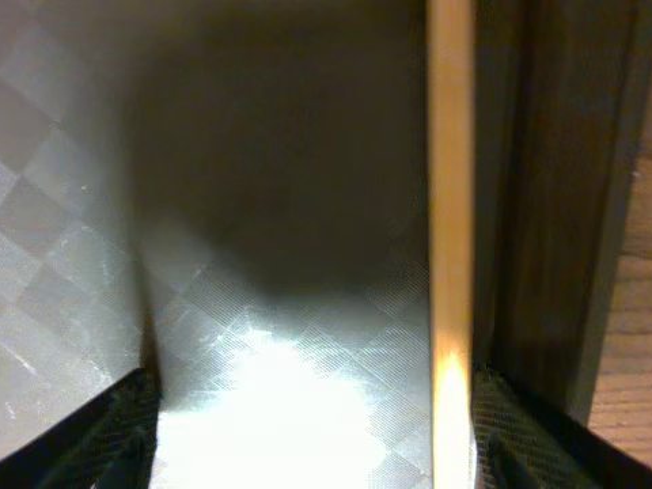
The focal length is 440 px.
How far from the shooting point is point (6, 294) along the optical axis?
89mm

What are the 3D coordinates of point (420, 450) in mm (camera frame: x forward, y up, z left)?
(108, -50, -23)

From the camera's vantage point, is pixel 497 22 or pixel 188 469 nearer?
pixel 497 22

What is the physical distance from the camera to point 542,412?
73 mm

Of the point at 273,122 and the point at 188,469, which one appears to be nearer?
the point at 273,122

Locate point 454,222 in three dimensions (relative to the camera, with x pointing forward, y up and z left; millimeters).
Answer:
(88, 4, -25)

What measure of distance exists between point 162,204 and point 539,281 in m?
0.080

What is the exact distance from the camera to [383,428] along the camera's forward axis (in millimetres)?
105

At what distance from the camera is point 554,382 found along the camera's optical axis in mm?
103

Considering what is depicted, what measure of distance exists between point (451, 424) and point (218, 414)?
5.2 centimetres

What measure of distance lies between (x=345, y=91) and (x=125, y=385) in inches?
2.70

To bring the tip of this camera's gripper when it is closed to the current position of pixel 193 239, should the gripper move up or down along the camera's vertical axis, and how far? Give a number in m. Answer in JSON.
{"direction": "up", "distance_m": 0.035}

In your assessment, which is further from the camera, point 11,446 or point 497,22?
point 11,446

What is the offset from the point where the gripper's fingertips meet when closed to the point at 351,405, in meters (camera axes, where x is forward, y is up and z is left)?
(0.008, -0.003, -0.008)

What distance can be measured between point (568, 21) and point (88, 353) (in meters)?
0.116

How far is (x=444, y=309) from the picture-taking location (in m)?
0.093

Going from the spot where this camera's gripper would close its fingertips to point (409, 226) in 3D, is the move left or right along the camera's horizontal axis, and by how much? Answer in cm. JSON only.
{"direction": "right", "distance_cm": 1.9}

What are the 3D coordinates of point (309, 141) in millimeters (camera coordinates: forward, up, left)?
(84, 20, 3)

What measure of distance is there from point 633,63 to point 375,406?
0.088 meters

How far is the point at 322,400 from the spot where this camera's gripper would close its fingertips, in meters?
0.007

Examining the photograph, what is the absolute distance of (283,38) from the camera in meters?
0.078

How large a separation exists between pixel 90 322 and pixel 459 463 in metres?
0.081

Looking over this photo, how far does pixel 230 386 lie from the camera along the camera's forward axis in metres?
0.099

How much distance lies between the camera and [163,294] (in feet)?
0.299

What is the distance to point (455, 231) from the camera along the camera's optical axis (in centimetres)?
8.9
